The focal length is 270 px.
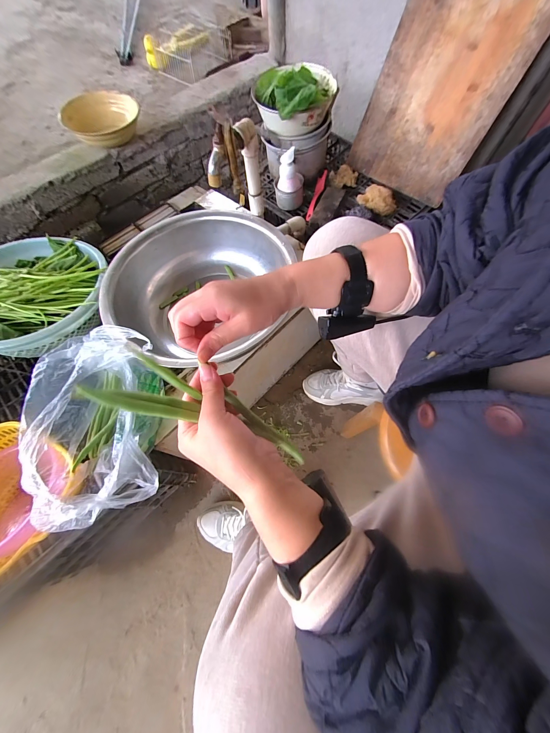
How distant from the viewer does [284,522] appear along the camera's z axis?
0.20m

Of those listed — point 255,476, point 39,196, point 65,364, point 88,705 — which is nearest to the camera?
point 255,476

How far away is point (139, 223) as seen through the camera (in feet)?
2.54

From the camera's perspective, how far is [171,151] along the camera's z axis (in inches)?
32.35

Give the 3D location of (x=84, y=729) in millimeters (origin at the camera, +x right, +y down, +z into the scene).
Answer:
(-384, 731, 535)

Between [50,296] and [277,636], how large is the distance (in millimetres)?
643

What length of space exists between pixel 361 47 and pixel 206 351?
3.376ft

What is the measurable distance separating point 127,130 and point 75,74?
1.661 ft

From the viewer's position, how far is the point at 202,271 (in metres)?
0.65

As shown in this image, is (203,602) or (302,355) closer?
(203,602)

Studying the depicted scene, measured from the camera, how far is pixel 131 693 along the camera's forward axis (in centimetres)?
55.6

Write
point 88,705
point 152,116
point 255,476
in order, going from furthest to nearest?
point 152,116, point 88,705, point 255,476

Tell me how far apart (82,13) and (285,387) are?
5.247ft

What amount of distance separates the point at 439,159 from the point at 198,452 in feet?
2.73

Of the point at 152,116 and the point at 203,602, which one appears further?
the point at 152,116

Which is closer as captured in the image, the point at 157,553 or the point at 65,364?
the point at 65,364

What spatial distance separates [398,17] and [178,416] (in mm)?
1065

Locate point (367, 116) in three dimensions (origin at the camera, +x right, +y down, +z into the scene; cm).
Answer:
(24.1, -65.4, 69.6)

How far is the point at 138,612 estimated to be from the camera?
24.06 inches

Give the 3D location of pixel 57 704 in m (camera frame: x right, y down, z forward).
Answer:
(-0.450, 0.700, 0.551)

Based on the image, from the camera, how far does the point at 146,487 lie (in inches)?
15.25

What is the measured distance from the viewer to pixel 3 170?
0.74m

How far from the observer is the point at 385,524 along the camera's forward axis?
0.32 metres
